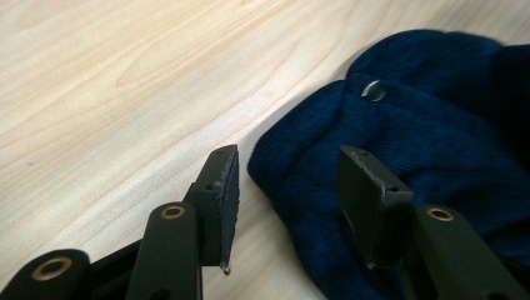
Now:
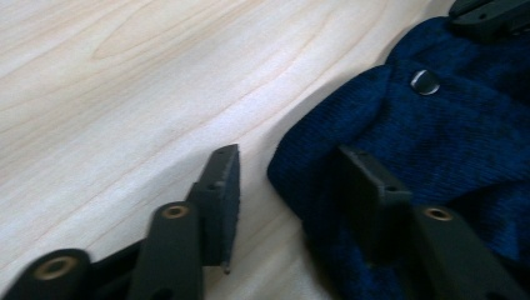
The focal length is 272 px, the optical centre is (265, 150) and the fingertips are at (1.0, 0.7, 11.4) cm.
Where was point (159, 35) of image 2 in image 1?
[164, 66]
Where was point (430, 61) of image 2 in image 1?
[379, 73]
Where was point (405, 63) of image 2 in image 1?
[356, 77]
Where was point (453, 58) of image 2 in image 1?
[399, 68]
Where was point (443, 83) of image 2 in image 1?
[388, 90]
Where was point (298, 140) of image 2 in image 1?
[269, 143]
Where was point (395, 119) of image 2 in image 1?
[347, 125]
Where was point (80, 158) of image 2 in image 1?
[109, 156]
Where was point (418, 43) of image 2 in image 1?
[370, 59]
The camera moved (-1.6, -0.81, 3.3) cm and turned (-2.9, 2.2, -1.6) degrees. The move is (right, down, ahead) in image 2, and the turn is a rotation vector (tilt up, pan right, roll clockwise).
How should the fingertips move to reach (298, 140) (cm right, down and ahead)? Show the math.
Same point in image 1: (269, 143)
Lens distortion: small
Corrected for the turn = (269, 143) rotated by (2.9, -2.2, 1.6) degrees = (259, 129)
Disparity in x = 259 − 298 = -39 px
Pixels from centre = 259 − 265 = -6 px
Depth = (focal length × move right − pixels from centre × move ahead) ÷ disparity = (272 × (-1.6) − (-6) × 3.3) ÷ (-39) = (-435.2 − (-19.8)) ÷ (-39) = -415.4 ÷ (-39) = 10.7 cm
Right of the camera = (x − centre x) × depth ÷ focal length = (298 − 265) × 10.7 ÷ 272 = 1.3 cm
Down from the camera = (y − centre y) × depth ÷ focal length = (140 − 150) × 10.7 ÷ 272 = -0.4 cm
From the fingertips = (right, down, depth) − fingertips = (1.3, -0.4, 10.7) − (1.0, 0.7, 11.4) = (0.3, -1.1, -0.7) cm
Between the fingers? maybe
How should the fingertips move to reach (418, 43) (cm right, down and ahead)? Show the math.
Same point in image 1: (370, 59)
Lens distortion: small
Corrected for the turn = (370, 59) rotated by (2.9, -2.2, 1.6) degrees = (363, 48)
Disparity in x = 363 − 418 = -55 px
Pixels from centre = 363 − 265 = 98 px
Depth = (focal length × move right − pixels from centre × move ahead) ÷ disparity = (272 × (-1.6) − 98 × 3.3) ÷ (-55) = (-435.2 − 323.4) ÷ (-55) = -758.6 ÷ (-55) = 13.8 cm
Right of the camera = (x − centre x) × depth ÷ focal length = (418 − 265) × 13.8 ÷ 272 = 7.8 cm
Down from the camera = (y − centre y) × depth ÷ focal length = (43 − 150) × 13.8 ÷ 272 = -5.4 cm
From the fingertips = (right, down, depth) − fingertips = (7.8, -5.4, 13.8) − (1.0, 0.7, 11.4) = (6.8, -6.1, 2.4) cm
Between the fingers? no
